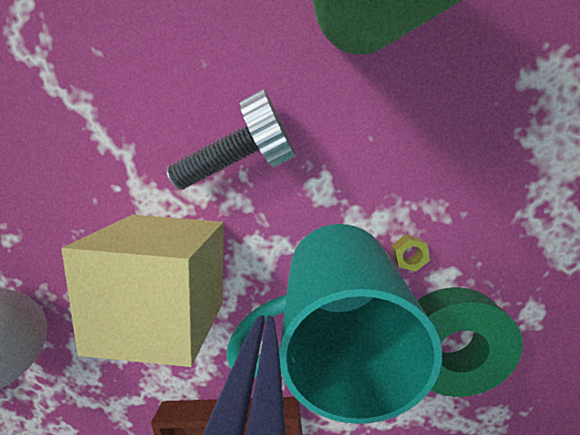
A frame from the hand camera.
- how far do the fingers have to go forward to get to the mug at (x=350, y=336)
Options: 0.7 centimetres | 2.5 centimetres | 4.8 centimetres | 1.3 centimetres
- 4.8 centimetres
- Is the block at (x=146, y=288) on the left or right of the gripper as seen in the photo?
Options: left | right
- left
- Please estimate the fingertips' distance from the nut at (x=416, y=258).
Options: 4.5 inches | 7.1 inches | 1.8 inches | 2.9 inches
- 4.5 inches
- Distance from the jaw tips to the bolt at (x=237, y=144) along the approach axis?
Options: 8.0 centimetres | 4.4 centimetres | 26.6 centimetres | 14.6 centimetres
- 4.4 centimetres
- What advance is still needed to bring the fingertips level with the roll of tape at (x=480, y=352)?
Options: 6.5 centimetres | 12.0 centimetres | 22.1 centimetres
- 6.5 centimetres
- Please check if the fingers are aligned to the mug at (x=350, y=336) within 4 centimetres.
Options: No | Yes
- No
